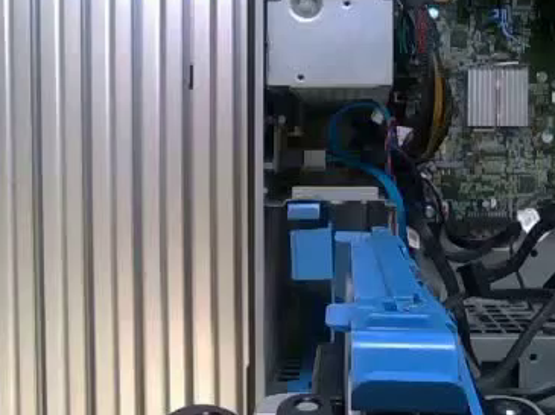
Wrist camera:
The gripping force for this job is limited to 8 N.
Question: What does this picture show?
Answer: It shows the inside of an opened computer with blue plastic parts, cables and a circuit board, next to a ridged silver metal surface.

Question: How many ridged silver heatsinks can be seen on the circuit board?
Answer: There is one ridged silver heatsink on the board.

Question: Estimate depth: the spot at column 397, row 374. Report lengths in cm. A rough figure will do. Say it as you would aloud.
Answer: ten centimetres

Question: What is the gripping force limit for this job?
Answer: The gripping force limit is 8 N.

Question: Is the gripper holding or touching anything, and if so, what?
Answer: Nothing that can be seen

Question: Would you say the surface at column 441, row 35 is behind the surface at column 111, row 392, depth-wise, from the camera's view? Answer yes or no.
Answer: no

